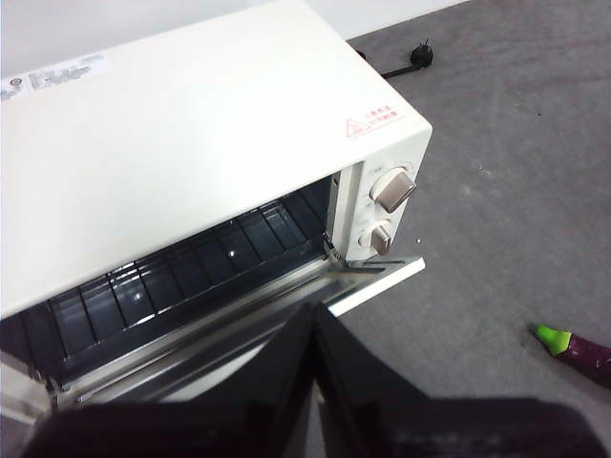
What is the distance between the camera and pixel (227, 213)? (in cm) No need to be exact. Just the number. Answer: 27
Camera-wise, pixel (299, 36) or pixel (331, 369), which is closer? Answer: pixel (331, 369)
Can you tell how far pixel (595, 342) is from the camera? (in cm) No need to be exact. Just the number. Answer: 45
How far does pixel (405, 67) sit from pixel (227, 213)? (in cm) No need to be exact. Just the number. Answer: 53
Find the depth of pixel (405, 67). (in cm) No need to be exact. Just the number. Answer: 69
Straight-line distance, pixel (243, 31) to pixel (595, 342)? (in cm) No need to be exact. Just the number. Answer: 46
